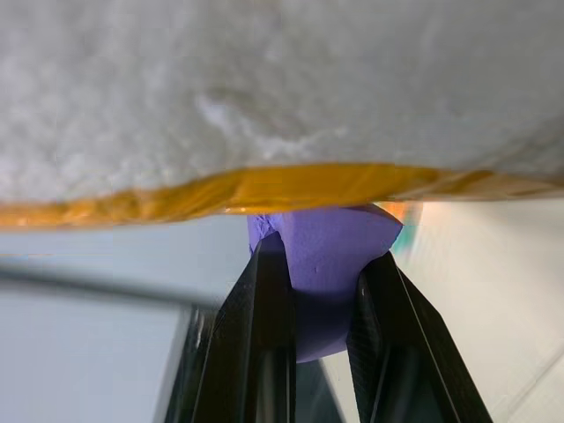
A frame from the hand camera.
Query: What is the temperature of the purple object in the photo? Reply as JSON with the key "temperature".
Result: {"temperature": "can't tell from the photo"}
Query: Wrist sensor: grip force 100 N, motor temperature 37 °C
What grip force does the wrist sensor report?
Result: A grip force of 100 N
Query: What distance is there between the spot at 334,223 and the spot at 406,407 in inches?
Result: I get 1.4 in.
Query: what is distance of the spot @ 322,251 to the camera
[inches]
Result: The camera is 2.6 in from the spot @ 322,251.
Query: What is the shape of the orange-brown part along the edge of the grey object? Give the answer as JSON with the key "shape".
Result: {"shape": "long narrow strip"}
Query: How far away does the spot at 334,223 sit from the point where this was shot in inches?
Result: Roughly 2.6 in.
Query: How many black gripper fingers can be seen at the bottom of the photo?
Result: There are two black gripper fingers.
